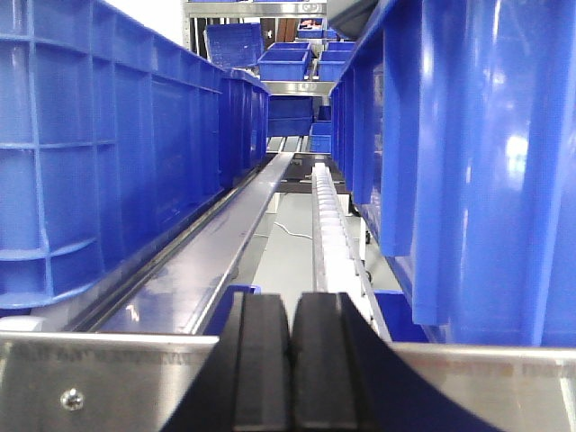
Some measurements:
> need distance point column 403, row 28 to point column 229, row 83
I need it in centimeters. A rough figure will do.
Just about 37cm.
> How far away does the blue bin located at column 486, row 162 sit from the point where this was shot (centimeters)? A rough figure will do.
It's 18cm away.
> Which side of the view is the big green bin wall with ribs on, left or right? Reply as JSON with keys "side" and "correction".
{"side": "both", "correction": "the big ribbed walls are blue, not green"}
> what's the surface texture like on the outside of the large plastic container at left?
smooth with raised ribs
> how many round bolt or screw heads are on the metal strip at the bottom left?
There is one round head on the strip at the bottom left.
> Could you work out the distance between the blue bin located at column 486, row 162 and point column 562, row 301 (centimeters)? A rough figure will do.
They're about 7cm apart.
